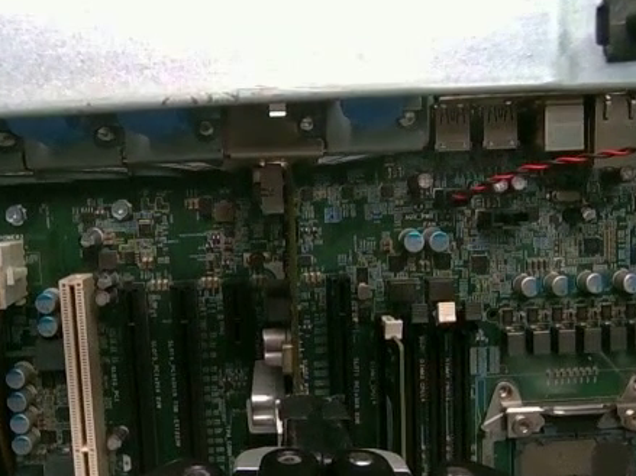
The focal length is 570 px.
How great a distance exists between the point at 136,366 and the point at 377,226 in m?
0.111

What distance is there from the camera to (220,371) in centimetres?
23.0

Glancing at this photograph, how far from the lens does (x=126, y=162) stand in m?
0.115

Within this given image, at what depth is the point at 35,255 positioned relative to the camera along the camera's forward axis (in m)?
0.219

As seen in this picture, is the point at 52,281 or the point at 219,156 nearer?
the point at 219,156

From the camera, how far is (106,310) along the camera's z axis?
0.221 m

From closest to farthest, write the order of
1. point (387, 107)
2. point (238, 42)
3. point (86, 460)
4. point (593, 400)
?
point (238, 42) → point (387, 107) → point (86, 460) → point (593, 400)

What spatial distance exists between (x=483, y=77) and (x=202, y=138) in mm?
59

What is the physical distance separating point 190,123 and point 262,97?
0.041m

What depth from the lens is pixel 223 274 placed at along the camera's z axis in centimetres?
22.6

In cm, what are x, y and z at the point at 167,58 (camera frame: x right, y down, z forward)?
(-2.0, -2.3, 7.3)

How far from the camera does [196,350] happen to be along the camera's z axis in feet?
0.746

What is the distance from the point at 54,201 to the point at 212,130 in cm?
13.4

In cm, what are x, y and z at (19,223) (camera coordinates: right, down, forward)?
(-11.7, -0.6, 21.6)

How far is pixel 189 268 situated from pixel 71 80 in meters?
0.158

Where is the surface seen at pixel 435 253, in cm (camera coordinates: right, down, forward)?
(4.7, 0.6, 23.3)

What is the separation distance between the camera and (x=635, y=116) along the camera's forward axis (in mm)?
204

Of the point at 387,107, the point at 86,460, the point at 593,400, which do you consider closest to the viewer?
the point at 387,107

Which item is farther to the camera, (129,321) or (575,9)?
(129,321)

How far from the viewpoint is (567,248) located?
23.8 cm

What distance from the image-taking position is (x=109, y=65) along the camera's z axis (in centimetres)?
7.2

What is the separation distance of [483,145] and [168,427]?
166mm

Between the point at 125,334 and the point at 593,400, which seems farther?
the point at 593,400
